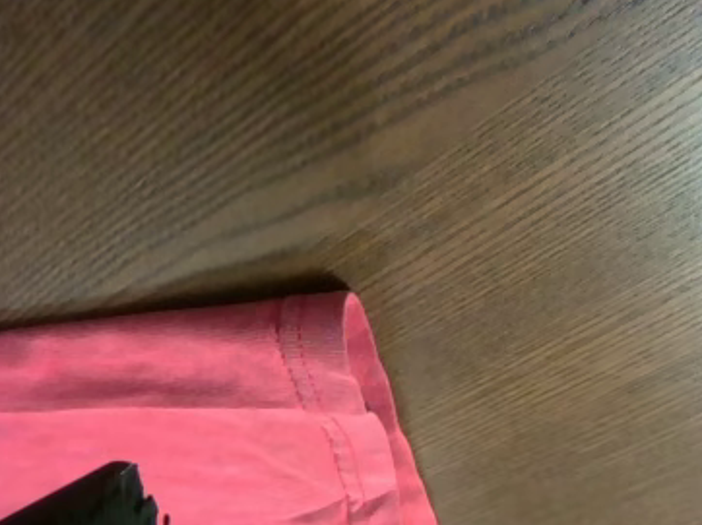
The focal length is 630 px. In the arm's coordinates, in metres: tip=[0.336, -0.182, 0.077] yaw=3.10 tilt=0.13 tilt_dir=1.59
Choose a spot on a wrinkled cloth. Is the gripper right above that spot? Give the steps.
Wrinkled cloth: pixel (229, 394)
Spot straight below the gripper: (436, 228)
Error right in the image ≈ -0.064 m
Error up in the image ≈ -0.058 m
Image right, in the arm's axes = (cos(yaw), sin(yaw)) = (cos(3.10), sin(3.10)) = (-0.999, 0.042)
Image up, in the arm's axes = (-sin(yaw), cos(yaw)) = (-0.042, -0.999)
Move = error right × image right + error up × image up = -0.064 × (-0.999, 0.042) + (-0.058) × (-0.042, -0.999) = (0.066, 0.055) m
New position = tip + move = (0.336, -0.182) + (0.066, 0.055) = (0.402, -0.127) m
Length of the move = √(0.066² + 0.055²) = 0.086 m
Lined up (within 0.02 m)? 0.086 ≥ 0.02, so no
